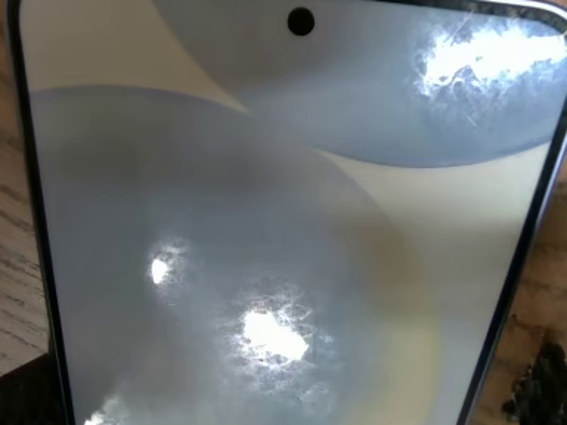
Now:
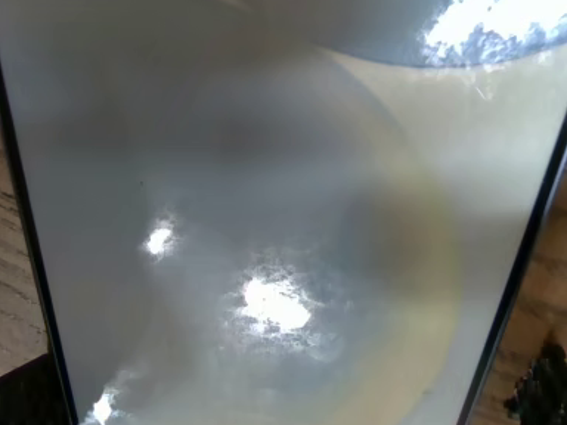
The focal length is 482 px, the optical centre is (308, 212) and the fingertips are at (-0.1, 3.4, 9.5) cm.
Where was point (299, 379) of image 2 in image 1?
[293, 419]
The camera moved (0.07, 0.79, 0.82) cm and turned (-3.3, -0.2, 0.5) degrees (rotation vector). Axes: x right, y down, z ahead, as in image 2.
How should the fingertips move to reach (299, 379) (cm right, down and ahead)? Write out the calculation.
Same point in image 1: (293, 419)
Lens distortion: small
Corrected for the turn = (293, 419) rotated by (3.3, 0.2, -0.5) degrees = (297, 387)
Parallax in y = 387 − 379 = 8 px, too small to triangulate
Depth ≈ 9.4 cm
Right of the camera = (x − centre x) × depth ÷ focal length = (299 − 308) × 9.4 ÷ 482 = -0.2 cm
Down from the camera = (y − centre y) × depth ÷ focal length = (379 − 212) × 9.4 ÷ 482 = 3.3 cm
From the fingertips = (right, down, depth) − fingertips = (-0.2, 3.3, 9.4) − (-0.1, 3.4, 9.5) = (-0.1, -0.1, -0.1) cm
If I closed now, would that point be between the fingertips? yes
